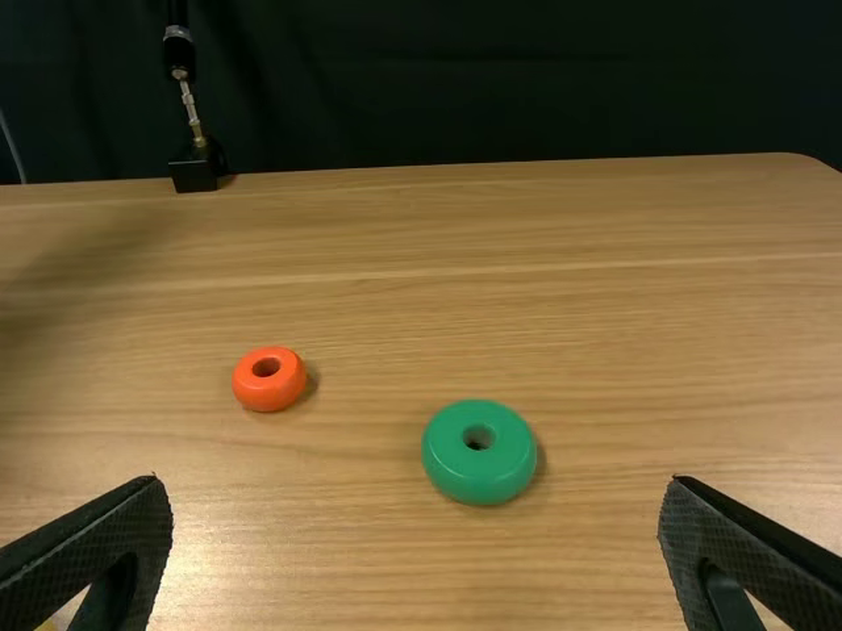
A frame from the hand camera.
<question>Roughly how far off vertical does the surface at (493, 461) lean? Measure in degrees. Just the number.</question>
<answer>88</answer>
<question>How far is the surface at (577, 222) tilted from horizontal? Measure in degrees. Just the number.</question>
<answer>0</answer>
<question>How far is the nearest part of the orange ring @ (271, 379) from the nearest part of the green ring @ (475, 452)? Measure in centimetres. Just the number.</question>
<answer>8.2</answer>
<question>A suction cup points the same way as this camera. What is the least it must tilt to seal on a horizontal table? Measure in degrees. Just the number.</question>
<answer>53</answer>
